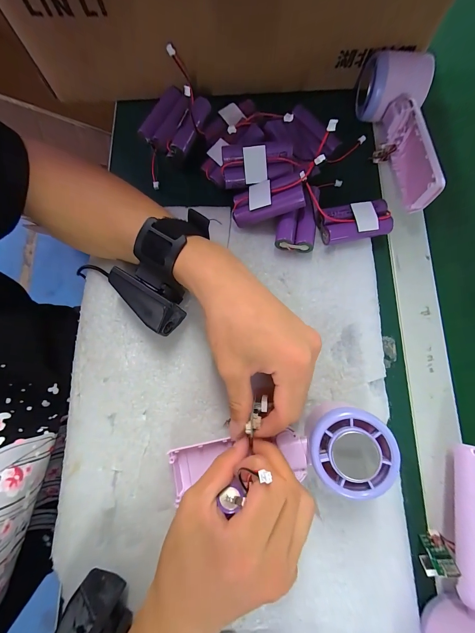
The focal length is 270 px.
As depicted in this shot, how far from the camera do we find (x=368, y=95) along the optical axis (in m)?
0.283

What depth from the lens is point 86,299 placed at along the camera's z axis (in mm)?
259

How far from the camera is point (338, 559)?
21.2 centimetres

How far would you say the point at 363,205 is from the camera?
0.255 metres

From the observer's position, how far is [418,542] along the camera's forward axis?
21.8cm

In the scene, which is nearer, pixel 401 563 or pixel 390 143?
pixel 401 563

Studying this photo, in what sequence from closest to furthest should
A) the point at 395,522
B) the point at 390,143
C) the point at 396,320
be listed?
1. the point at 395,522
2. the point at 396,320
3. the point at 390,143

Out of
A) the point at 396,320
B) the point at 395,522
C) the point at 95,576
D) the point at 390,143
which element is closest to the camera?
the point at 95,576

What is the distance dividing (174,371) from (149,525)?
124 millimetres

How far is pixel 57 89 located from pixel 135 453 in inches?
15.49

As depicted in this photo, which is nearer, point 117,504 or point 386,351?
point 117,504

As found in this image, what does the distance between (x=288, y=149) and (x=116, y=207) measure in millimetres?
166

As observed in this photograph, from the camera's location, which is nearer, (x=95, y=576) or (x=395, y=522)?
(x=95, y=576)

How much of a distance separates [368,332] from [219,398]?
0.149 meters

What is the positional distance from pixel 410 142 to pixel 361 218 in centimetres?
10.6

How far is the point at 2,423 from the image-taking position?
203mm

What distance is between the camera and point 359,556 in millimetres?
211

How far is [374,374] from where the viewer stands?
0.242 meters

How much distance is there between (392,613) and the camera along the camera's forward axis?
20.2cm

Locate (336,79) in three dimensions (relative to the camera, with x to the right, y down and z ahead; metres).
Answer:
(0.114, -0.275, 0.309)

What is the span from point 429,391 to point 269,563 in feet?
0.659

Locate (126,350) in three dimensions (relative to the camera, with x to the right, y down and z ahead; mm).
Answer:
(-101, 31, 244)

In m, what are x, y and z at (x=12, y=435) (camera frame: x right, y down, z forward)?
(-0.168, 0.089, 0.200)
